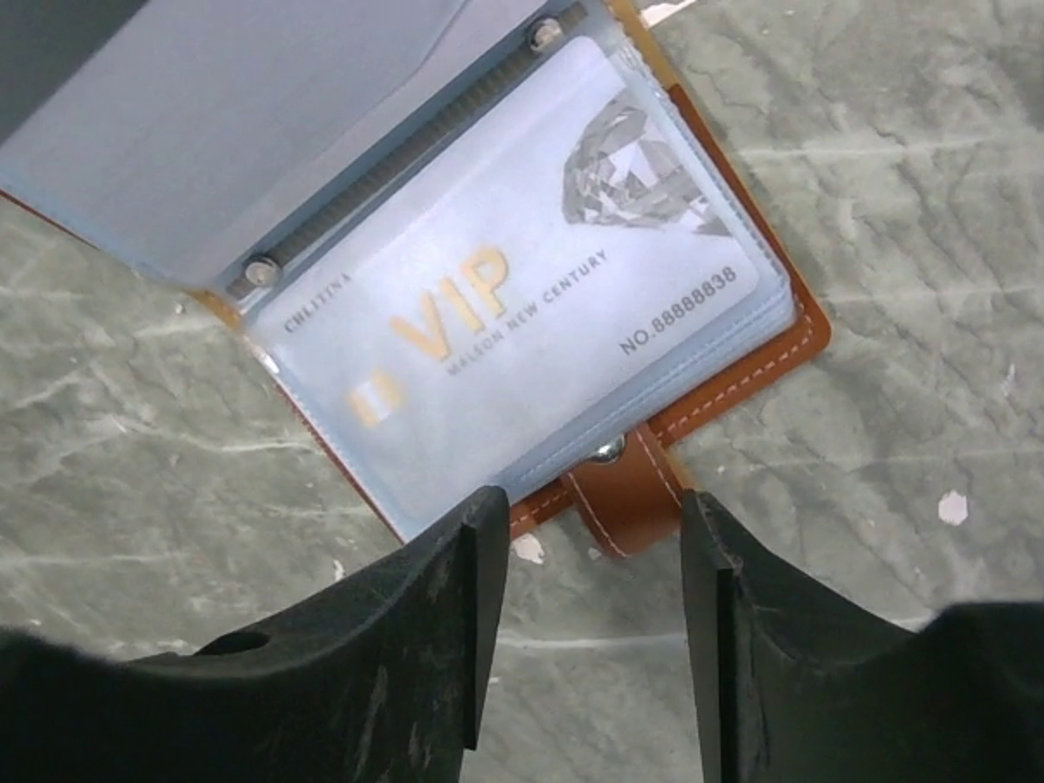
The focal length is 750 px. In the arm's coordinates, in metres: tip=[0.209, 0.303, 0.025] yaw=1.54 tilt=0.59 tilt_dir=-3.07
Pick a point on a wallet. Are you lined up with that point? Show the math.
Wallet: pixel (427, 182)
Going straight down, the gripper lands at: (597, 490)
Offset right in the image ≈ -0.030 m
Offset up in the image ≈ 0.061 m
Image right, in the arm's axes = (cos(yaw), sin(yaw)) = (cos(1.54), sin(1.54)) = (0.031, 1.000)
Image up, in the arm's axes = (-sin(yaw), cos(yaw)) = (-1.000, 0.031)
Move = offset right × image right + offset up × image up = -0.030 × (0.031, 1.000) + 0.061 × (-1.000, 0.031) = (-0.062, -0.028) m
Goal = tip + move = (0.209, 0.303) + (-0.062, -0.028) = (0.147, 0.275) m
Distance to move = √((-0.062)² + (-0.028)²) = 0.068 m
Lined up (within 0.02 m)? 0.068 ≥ 0.02, so no
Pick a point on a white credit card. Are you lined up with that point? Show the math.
White credit card: pixel (550, 260)
Going straight down, the gripper lands at: (597, 490)
Offset right in the image ≈ -0.006 m
Offset up in the image ≈ 0.048 m
Image right, in the arm's axes = (cos(yaw), sin(yaw)) = (cos(1.54), sin(1.54)) = (0.031, 1.000)
Image up, in the arm's axes = (-sin(yaw), cos(yaw)) = (-1.000, 0.031)
Move = offset right × image right + offset up × image up = -0.006 × (0.031, 1.000) + 0.048 × (-1.000, 0.031) = (-0.048, -0.005) m
Goal = tip + move = (0.209, 0.303) + (-0.048, -0.005) = (0.161, 0.298) m
Distance to move = √((-0.048)² + (-0.005)²) = 0.048 m
Lined up (within 0.02 m)? 0.048 ≥ 0.02, so no
